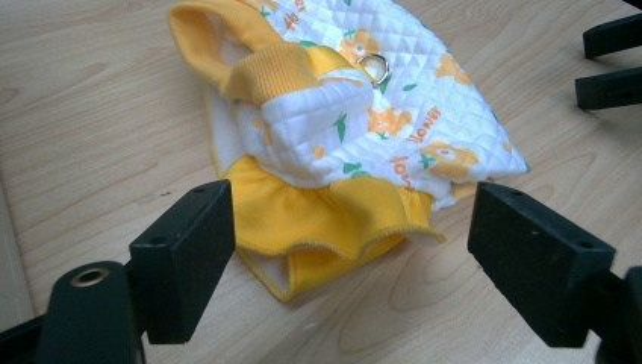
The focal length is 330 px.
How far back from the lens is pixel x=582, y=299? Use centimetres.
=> Around 6.6 cm.
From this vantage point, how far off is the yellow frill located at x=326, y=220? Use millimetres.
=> Around 137 mm.
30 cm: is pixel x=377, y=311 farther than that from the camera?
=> No.
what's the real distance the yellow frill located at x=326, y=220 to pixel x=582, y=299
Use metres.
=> Around 0.088 m.
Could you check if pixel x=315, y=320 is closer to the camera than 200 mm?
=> Yes.
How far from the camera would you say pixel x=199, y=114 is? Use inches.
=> Around 7.8 in.
